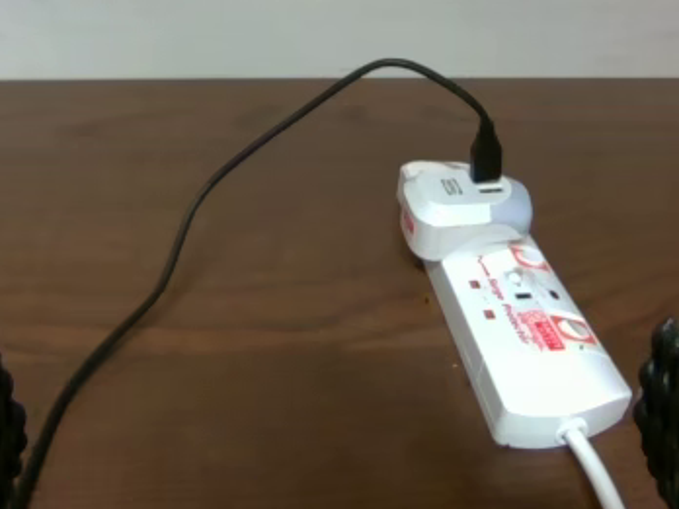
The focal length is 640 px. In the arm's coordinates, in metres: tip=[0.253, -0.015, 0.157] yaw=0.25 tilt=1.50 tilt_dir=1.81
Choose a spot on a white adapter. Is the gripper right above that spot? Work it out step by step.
White adapter: at (547, 381)
Going straight down, the gripper lands: below the picture
Error right in the picture ≈ 0.108 m
Error up in the picture ≈ 0.136 m
Picture right, in the arm's axes = (cos(yaw), sin(yaw)) = (cos(0.25), sin(0.25)) = (0.969, 0.247)
Picture up, in the arm's axes = (-sin(yaw), cos(yaw)) = (-0.247, 0.969)
Move = error right × picture right + error up × picture up = 0.108 × (0.969, 0.247) + 0.136 × (-0.247, 0.969) = (0.071, 0.158) m
Target = tip + move = (0.253, -0.015) + (0.071, 0.158) = (0.324, 0.143) m
Length of the move = √(0.071² + 0.158²) = 0.173 m
Lined up (within 0.02 m)? 0.173 ≥ 0.02, so no
